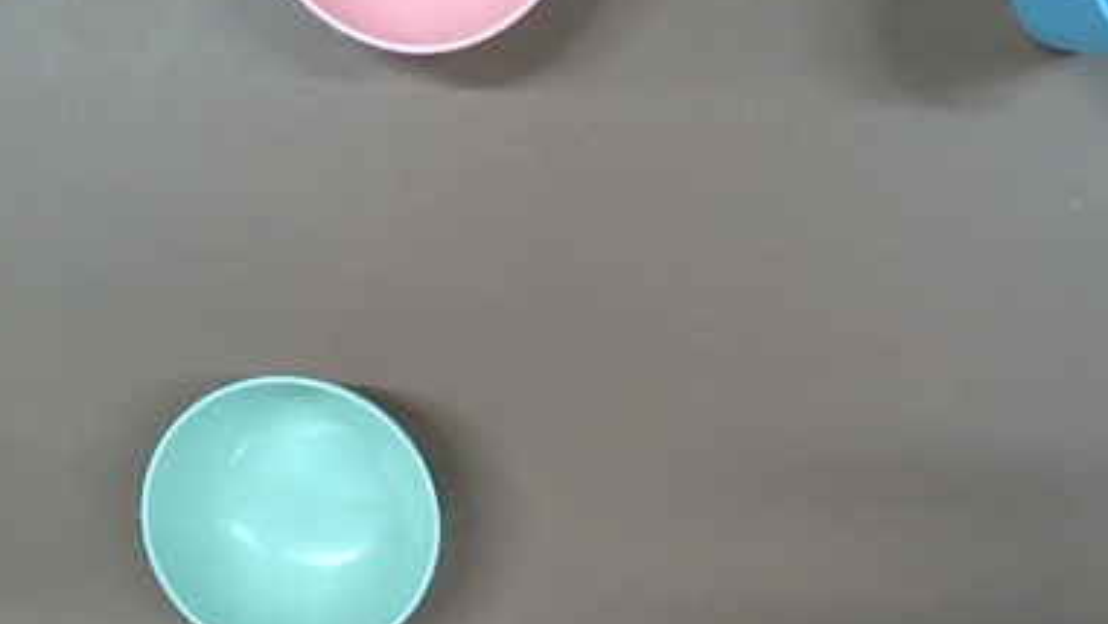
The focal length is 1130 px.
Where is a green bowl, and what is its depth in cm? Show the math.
Position in the image: (290, 526)
Edge pixels: (141, 520), (438, 520)
Size in pixels = 438 - 141 = 297 px
Actual size ≈ 13.8 cm
Depth = focal length × actual size / size in pixels = 1130 × 13.8 / 297 = 52.5 cm
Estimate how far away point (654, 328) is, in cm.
53.2
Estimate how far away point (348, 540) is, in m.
0.556
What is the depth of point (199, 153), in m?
0.521
